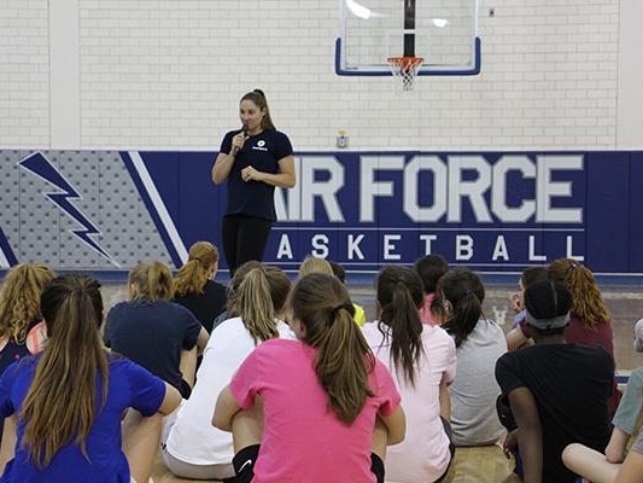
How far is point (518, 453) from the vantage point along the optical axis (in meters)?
7.16

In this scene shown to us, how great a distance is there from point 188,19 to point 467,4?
3276mm

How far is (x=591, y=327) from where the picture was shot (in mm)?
7783

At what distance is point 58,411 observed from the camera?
4629mm

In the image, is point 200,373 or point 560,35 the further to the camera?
point 560,35

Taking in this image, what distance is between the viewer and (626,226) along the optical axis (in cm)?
1928

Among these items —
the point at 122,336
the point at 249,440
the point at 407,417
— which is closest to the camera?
the point at 249,440

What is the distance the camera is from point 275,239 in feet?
65.2

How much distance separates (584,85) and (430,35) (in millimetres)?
2045

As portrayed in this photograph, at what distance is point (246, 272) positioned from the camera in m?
7.72

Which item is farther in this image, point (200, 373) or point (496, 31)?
point (496, 31)

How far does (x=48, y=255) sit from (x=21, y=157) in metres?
1.16

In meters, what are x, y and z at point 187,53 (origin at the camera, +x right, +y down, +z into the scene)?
(-1.52, -2.13, 19.81)

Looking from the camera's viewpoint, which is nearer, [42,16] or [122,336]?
[122,336]

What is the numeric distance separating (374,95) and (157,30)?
101 inches

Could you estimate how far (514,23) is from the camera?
19282 millimetres

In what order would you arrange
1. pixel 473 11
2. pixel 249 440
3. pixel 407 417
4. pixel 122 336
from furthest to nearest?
pixel 473 11 → pixel 122 336 → pixel 407 417 → pixel 249 440

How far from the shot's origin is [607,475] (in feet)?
17.0

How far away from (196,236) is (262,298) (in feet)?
42.8

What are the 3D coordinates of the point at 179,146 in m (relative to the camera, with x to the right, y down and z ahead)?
(-1.63, -1.09, 20.02)

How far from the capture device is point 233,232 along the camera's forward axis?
11.9 metres

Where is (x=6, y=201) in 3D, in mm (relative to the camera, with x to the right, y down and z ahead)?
(-3606, -463, 19997)

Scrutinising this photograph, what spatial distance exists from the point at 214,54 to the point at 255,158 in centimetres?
814
